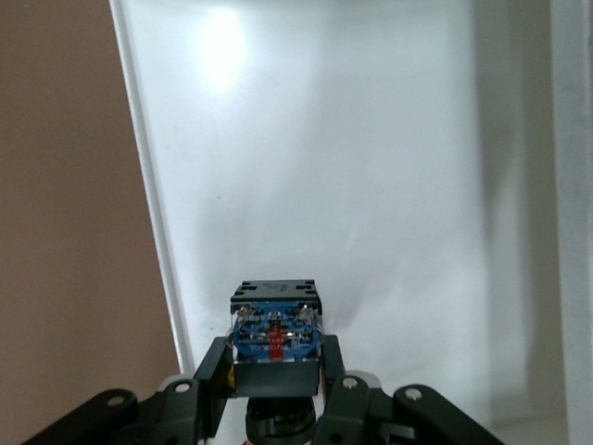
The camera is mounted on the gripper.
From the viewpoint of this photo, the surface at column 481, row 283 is 19.3 cm away.
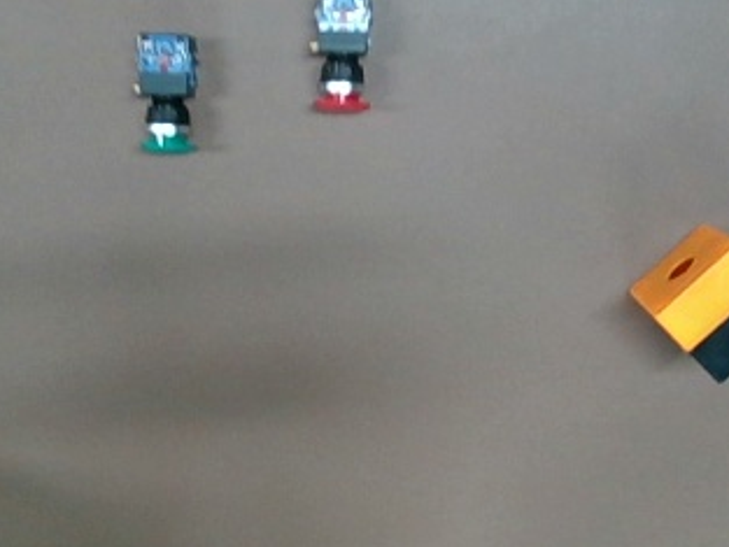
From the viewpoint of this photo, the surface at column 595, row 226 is 63.6 cm away.
